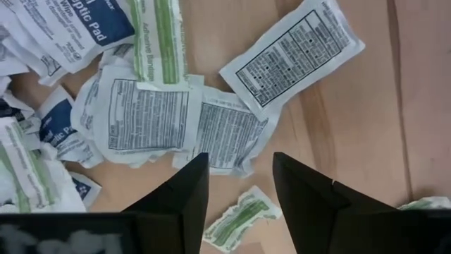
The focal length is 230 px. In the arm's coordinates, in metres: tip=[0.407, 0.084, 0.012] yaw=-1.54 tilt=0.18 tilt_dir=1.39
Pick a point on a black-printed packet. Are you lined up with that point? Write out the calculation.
Black-printed packet: at (225, 134)
Where the gripper would land: (247, 151)
Gap right in the picture ≈ -0.012 m
Gap up in the picture ≈ 0.009 m
Picture right, in the arm's axes = (cos(yaw), sin(yaw)) = (cos(-1.54), sin(-1.54)) = (0.031, -1.000)
Picture up, in the arm's axes = (-sin(yaw), cos(yaw)) = (1.000, 0.031)
Move = gap right * picture right + gap up * picture up = -0.012 * (0.031, -1.000) + 0.009 * (1.000, 0.031) = (0.009, 0.012) m
Goal = tip + move = (0.407, 0.084) + (0.009, 0.012) = (0.416, 0.096) m
Distance to move = sqrt(0.009^2 + 0.012^2) = 0.015 m
Lined up (within 0.02 m)? 0.015 < 0.02, so yes
